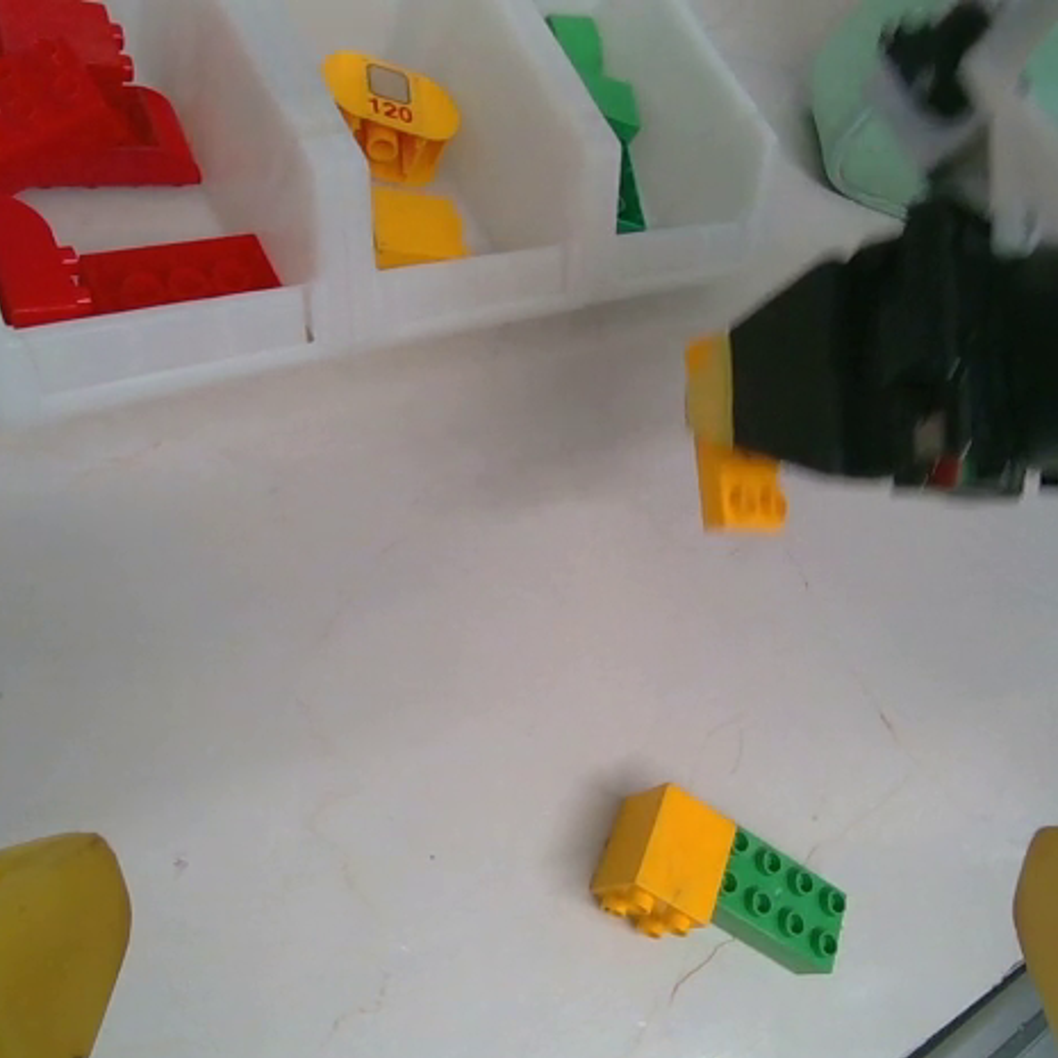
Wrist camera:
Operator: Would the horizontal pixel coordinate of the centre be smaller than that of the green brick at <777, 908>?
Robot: Yes
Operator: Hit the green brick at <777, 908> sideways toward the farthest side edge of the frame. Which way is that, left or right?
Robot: Left
